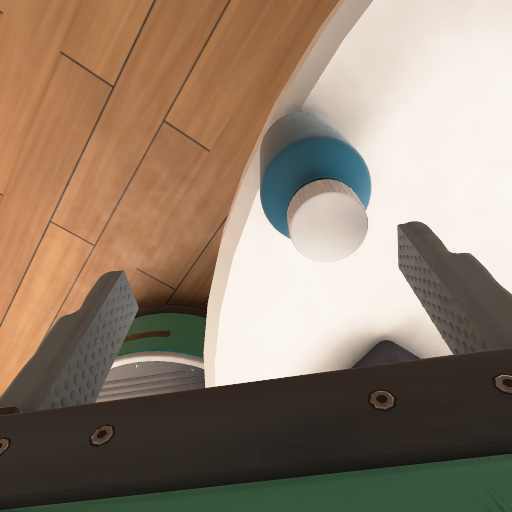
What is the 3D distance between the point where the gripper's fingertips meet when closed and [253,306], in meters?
0.18

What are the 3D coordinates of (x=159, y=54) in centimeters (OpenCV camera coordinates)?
(-21.6, -45.1, 89.2)

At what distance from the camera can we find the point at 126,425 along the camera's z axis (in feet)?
0.24

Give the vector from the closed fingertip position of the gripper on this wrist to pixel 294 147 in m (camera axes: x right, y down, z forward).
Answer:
(0.016, -0.056, 0.021)

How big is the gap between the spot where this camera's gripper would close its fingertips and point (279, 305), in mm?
178

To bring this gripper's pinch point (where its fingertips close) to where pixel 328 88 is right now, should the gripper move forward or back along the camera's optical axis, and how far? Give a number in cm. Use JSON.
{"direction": "forward", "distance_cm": 9.4}

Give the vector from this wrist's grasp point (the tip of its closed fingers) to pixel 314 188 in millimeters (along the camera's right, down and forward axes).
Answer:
(22, -32, -5)

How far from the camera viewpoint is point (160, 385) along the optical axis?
99.6cm

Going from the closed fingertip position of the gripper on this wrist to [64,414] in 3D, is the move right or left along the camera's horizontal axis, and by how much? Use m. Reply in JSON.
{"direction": "left", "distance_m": 0.040}

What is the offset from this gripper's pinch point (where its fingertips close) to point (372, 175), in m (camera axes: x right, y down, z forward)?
(0.081, -0.063, 0.120)

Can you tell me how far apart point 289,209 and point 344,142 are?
0.156ft

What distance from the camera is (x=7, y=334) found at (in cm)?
126.7

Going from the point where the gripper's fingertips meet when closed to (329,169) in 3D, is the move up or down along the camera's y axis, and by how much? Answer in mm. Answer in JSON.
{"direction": "up", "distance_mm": 44}

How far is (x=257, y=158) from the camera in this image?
0.29m

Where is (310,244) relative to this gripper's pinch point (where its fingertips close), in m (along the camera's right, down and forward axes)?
(0.021, -0.010, 0.000)

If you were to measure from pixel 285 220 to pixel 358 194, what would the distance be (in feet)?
0.12

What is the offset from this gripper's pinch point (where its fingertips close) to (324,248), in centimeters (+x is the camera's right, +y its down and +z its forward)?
(2.6, -0.8, 0.0)

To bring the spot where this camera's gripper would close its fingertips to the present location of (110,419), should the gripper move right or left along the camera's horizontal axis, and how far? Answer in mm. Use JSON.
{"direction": "left", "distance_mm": 30}

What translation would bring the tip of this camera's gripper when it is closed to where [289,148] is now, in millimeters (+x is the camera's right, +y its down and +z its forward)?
(14, -55, 22)

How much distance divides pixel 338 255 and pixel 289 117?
118mm
